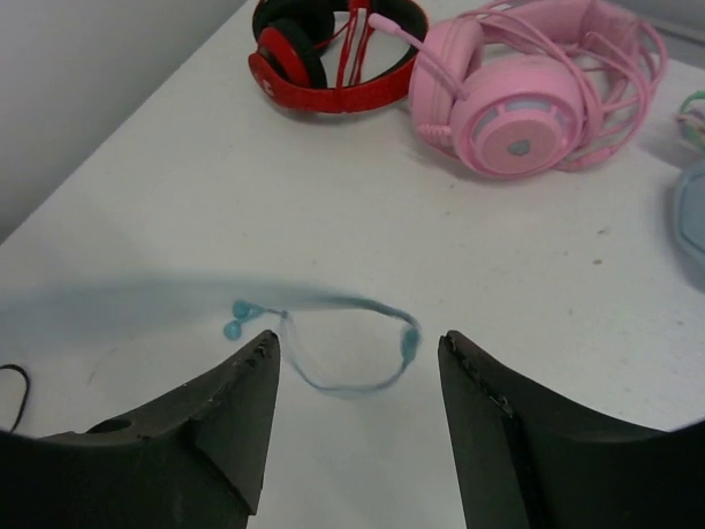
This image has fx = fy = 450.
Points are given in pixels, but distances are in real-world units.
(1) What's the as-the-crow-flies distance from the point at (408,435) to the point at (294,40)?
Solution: 374 millimetres
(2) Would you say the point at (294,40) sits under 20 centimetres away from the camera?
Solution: No
